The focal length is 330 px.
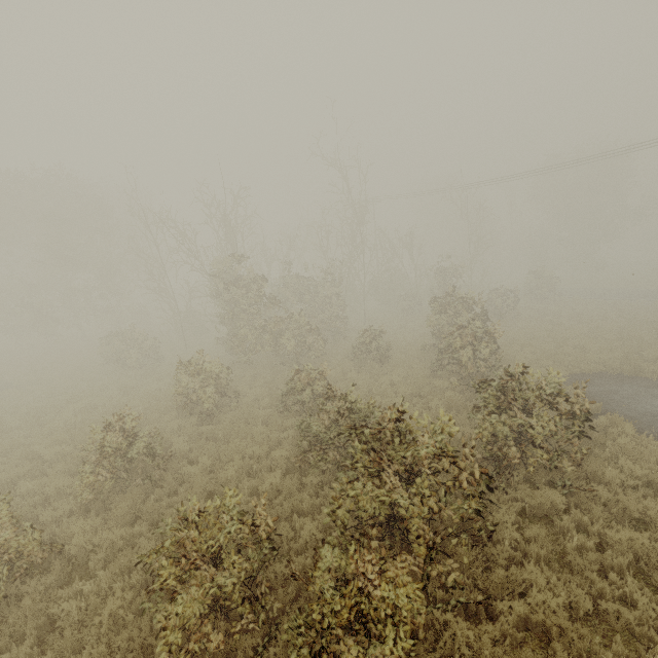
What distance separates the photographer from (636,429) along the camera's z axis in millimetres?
9422

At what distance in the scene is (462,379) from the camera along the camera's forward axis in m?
13.4

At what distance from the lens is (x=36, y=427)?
511 inches

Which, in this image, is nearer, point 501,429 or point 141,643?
point 141,643

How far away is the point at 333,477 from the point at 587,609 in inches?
220

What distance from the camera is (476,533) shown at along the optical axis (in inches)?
237

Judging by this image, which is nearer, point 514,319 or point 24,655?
point 24,655

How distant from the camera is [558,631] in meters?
4.73

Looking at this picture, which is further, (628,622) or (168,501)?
(168,501)

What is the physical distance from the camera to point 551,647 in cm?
470

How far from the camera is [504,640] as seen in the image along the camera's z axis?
498cm

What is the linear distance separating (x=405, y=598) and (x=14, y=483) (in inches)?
474

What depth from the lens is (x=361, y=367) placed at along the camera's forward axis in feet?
54.0

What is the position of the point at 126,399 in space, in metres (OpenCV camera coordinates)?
(-9.36, 3.26, 15.24)

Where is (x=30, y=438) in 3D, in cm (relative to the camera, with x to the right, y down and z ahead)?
(-1120, 411, 1234)

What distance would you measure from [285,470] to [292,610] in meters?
4.42

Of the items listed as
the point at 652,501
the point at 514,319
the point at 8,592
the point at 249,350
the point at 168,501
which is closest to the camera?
the point at 8,592

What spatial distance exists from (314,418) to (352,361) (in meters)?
9.95

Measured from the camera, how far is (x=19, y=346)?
29859 millimetres

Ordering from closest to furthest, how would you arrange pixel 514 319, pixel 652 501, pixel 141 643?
pixel 141 643 → pixel 652 501 → pixel 514 319
